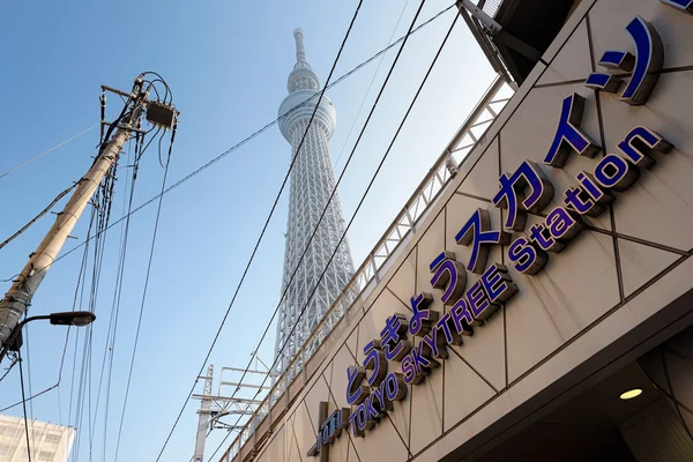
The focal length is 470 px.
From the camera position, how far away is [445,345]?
584cm

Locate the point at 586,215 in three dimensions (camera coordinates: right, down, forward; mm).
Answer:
(2161, -141, 4238)

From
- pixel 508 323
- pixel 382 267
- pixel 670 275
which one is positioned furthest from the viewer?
pixel 382 267

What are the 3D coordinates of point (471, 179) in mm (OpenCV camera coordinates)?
(1610, -660, 6039)

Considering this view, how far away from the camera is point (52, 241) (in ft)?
24.2

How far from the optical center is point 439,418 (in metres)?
5.71

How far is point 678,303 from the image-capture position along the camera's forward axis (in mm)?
3420

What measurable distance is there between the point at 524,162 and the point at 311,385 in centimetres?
707

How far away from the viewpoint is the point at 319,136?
7212cm

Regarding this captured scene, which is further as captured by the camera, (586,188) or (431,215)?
(431,215)

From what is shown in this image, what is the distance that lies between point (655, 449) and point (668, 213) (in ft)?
10.5

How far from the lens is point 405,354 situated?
21.7 ft

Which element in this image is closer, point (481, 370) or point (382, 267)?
point (481, 370)

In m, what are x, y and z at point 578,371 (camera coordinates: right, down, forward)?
(2.00, 1.21, 4.06)

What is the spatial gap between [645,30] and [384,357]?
5.20 m

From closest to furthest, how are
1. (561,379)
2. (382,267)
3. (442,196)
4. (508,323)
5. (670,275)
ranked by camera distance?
(670,275)
(561,379)
(508,323)
(442,196)
(382,267)

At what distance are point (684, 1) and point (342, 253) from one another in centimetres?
5382

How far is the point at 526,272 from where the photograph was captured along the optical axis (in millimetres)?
4742

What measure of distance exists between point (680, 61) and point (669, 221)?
1.31 meters

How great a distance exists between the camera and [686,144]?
11.8 ft

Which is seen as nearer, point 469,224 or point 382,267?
point 469,224

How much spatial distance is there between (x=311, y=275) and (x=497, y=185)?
5005cm

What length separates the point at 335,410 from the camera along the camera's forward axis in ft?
27.9
